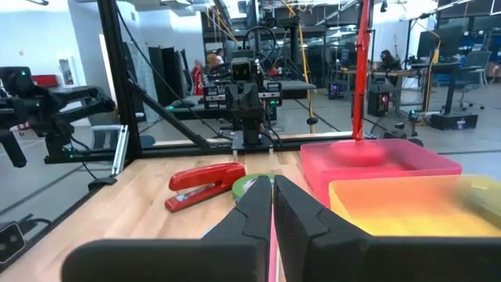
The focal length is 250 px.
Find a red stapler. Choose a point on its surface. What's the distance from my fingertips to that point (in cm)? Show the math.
Where the fingertips would meet: at (272, 186), depth: about 10.9 cm
Red stapler: at (216, 176), depth: about 52.0 cm
Ahead = object depth - fingertip depth = 52.0 - 10.9 = 41.1 cm
Right of the fingertips: about -7.5 cm
Down from the fingertips: about 5.0 cm
Distance = sqrt(ahead^2 + right^2 + down^2) = sqrt(41.1^2 + (-7.5)^2 + 5.0^2) = 42.1 cm
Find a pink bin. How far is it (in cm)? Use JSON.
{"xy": [411, 160], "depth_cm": 56.9}
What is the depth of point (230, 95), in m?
0.569
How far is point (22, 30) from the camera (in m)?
4.266
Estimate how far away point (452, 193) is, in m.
0.408
